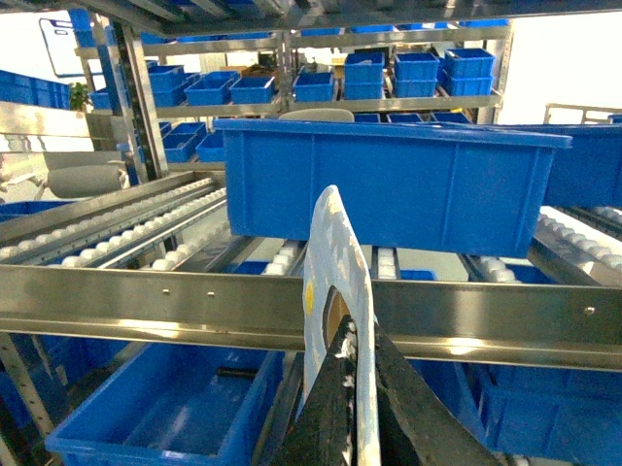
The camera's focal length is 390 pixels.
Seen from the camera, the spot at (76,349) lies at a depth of 126.7cm.
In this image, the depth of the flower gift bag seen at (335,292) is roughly 12.9cm.
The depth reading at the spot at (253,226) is 61.5cm.
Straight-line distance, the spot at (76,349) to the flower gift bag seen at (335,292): 143.1cm.
